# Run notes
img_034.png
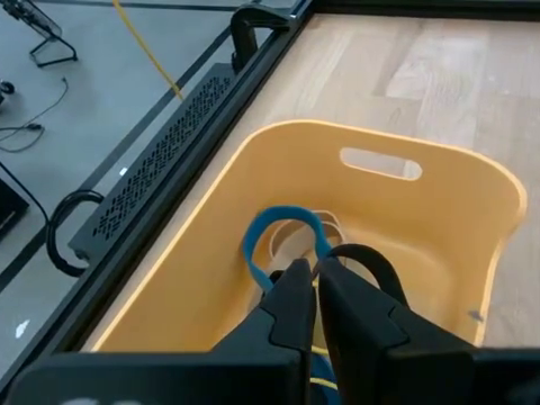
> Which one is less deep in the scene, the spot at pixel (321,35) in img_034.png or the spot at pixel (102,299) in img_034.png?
the spot at pixel (102,299) in img_034.png
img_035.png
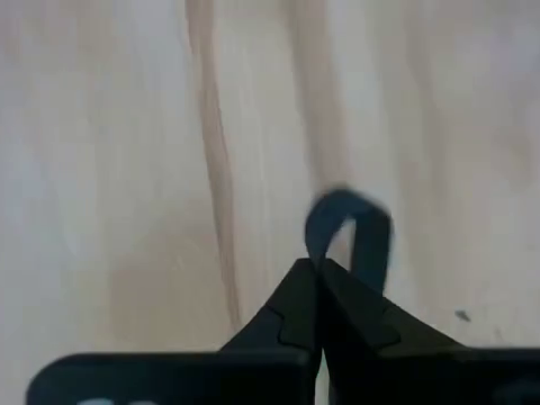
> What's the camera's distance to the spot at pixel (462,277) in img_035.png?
~18.5 cm
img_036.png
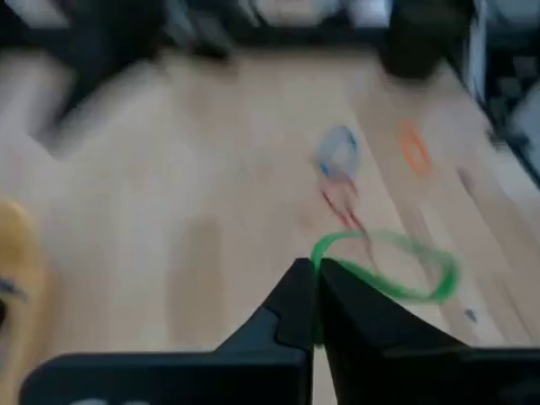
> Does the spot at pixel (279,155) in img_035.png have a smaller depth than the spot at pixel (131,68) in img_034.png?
yes
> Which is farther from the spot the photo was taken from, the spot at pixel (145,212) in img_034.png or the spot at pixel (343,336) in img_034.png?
the spot at pixel (145,212) in img_034.png
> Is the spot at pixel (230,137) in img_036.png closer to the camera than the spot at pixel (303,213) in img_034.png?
no
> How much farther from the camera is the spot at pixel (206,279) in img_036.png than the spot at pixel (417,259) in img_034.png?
8.9 cm
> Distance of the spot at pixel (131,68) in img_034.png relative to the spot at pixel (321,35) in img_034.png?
~207.8 cm
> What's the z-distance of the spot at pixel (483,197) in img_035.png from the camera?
~19.3 cm
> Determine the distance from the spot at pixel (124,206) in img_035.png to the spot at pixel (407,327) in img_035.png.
~12.7 cm
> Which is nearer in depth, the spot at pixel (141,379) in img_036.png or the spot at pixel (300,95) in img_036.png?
the spot at pixel (141,379) in img_036.png
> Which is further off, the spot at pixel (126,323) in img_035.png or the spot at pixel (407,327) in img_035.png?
the spot at pixel (126,323) in img_035.png
